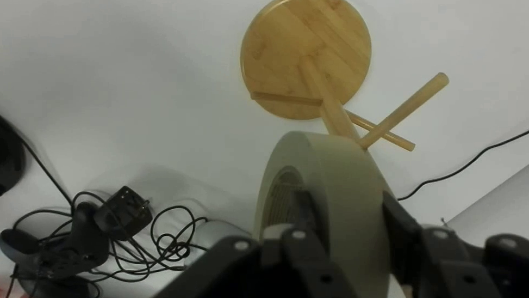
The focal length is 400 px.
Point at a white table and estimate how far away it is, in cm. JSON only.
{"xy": [155, 77], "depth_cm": 49.6}
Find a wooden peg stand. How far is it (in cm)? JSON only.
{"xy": [307, 34], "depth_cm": 47.4}
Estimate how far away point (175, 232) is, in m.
0.64
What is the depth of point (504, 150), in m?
0.62
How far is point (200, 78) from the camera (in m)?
0.50
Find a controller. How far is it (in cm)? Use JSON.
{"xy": [69, 247], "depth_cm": 57.6}
